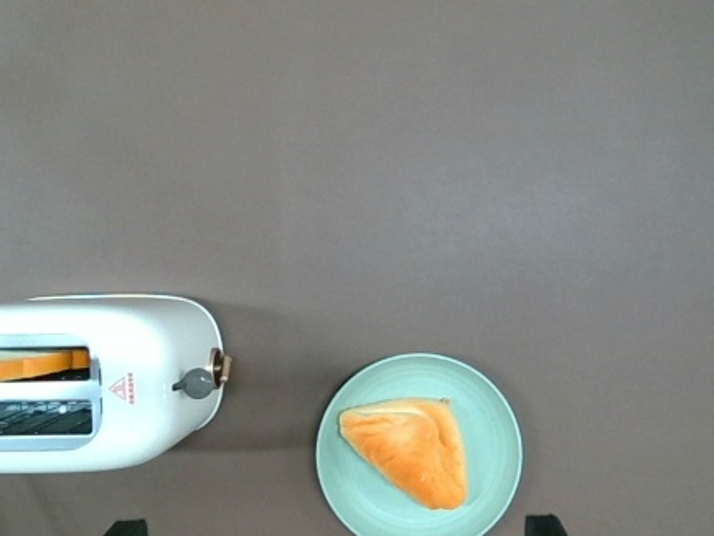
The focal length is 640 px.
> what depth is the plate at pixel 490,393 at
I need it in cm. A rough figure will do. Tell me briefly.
Looks like 62 cm.
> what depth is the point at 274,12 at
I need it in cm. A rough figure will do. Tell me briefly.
Looks like 65 cm.
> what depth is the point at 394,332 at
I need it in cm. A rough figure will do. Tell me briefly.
Looks like 63 cm.
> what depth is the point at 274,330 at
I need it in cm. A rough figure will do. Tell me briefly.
Looks like 64 cm.
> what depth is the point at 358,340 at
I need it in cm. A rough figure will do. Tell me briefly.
Looks like 64 cm.
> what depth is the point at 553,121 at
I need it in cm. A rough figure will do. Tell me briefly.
Looks like 63 cm.
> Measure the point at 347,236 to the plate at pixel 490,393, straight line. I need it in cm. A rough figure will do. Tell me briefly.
Best guess: 21 cm.
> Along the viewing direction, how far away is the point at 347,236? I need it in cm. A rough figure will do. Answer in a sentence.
It's 64 cm away.
